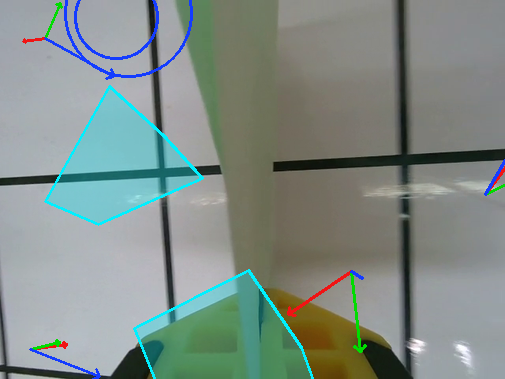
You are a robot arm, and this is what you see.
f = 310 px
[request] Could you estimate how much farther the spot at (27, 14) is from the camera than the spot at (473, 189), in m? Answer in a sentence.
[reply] It's 0.034 meters farther away.
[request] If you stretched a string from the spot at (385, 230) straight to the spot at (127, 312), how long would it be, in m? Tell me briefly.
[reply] 0.122 meters or so.
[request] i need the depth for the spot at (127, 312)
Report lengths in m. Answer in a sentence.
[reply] It's 0.148 meters away.
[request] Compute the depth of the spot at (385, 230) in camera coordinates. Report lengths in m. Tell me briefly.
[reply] Close to 0.120 meters.
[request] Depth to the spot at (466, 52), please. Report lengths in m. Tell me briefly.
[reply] 0.110 meters from the camera.
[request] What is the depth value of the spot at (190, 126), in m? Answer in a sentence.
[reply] Its depth is about 0.134 meters.
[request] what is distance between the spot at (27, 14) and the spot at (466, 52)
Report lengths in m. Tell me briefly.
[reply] About 0.190 meters.
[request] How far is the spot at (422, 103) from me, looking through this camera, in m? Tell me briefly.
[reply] Depth: 0.114 meters.
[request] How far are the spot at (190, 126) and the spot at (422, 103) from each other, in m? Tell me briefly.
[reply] Estimated: 0.092 meters.
